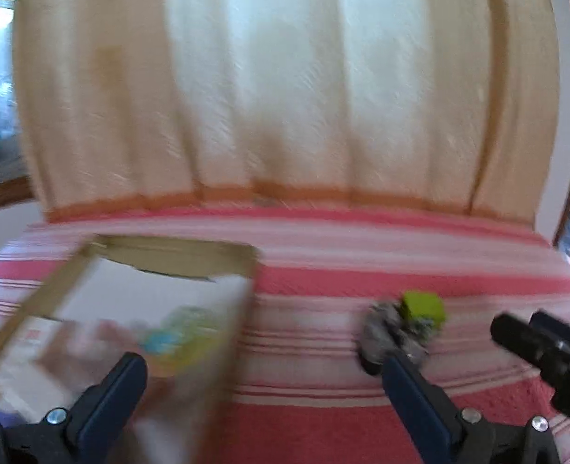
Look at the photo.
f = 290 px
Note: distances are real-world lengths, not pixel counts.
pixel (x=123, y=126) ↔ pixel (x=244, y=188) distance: 22.2 cm
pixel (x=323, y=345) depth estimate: 21.2 cm
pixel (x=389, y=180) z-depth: 46.3 cm
